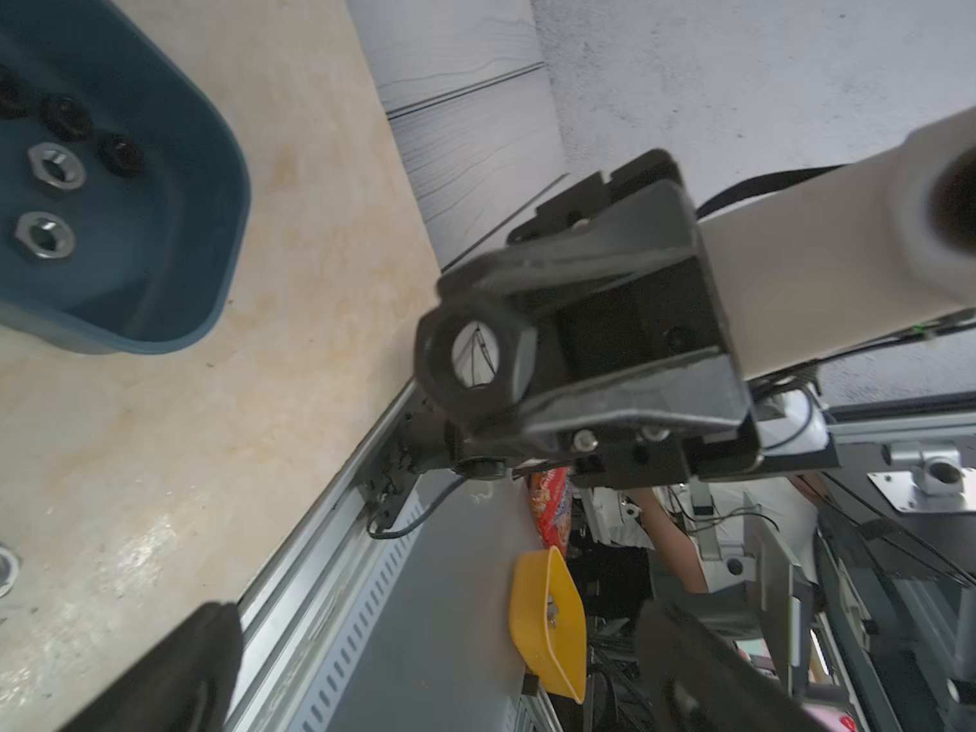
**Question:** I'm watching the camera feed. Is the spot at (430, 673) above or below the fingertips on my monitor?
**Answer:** Below

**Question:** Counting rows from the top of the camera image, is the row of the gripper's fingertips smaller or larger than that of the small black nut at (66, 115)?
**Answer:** Larger

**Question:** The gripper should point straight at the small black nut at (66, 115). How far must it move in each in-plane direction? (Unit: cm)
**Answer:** Left 20.4 centimeters; up 9.7 centimeters

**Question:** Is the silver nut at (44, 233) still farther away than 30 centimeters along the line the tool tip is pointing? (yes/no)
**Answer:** No

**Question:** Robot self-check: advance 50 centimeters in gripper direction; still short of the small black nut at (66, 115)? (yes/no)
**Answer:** No

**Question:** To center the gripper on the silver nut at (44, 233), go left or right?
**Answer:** Left

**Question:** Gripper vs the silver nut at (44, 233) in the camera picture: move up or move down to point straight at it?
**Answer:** Up

